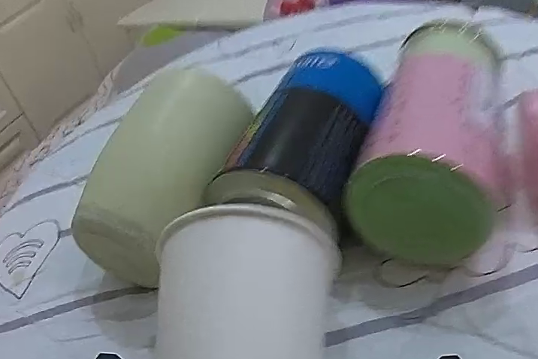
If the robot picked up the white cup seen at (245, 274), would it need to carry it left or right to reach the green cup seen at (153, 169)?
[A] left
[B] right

A

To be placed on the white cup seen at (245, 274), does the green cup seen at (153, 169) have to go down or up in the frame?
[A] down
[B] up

A

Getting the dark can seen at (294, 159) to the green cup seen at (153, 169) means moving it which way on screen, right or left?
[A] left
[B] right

A

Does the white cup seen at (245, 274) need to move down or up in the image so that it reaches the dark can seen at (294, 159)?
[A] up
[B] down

A

